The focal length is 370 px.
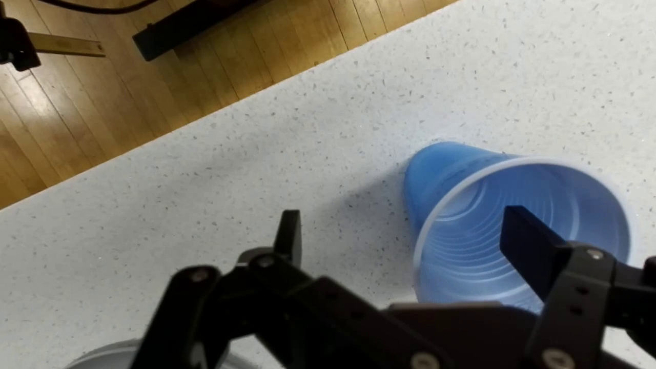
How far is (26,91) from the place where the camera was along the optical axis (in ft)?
3.666

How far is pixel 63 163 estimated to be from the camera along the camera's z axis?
1.184 m

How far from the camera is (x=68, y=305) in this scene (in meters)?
0.310

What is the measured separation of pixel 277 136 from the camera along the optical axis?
0.263 metres

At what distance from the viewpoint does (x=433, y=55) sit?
0.244 m

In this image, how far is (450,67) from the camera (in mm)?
246

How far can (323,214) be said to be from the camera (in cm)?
28.0

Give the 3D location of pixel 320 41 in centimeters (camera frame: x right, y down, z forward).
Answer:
(-3.3, -39.4, 106.2)

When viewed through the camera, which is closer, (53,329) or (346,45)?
(53,329)

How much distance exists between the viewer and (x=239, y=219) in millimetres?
282

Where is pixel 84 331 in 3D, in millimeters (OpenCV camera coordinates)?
(-210, 128, 317)

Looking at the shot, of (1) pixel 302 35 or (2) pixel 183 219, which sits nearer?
(2) pixel 183 219

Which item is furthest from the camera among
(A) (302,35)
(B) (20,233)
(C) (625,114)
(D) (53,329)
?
(A) (302,35)

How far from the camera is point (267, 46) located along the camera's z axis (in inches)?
41.96

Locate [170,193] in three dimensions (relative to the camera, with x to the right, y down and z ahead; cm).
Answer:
(-11.9, 1.0, 27.8)

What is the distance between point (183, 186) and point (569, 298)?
0.827 ft

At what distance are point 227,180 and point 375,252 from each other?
12.4 centimetres

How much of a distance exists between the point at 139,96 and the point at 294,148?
3.398 feet

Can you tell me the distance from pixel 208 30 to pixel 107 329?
3.057ft

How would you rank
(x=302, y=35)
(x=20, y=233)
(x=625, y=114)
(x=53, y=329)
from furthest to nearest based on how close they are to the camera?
(x=302, y=35) → (x=53, y=329) → (x=20, y=233) → (x=625, y=114)

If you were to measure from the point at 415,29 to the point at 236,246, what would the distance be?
0.201m

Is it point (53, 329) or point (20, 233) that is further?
point (53, 329)
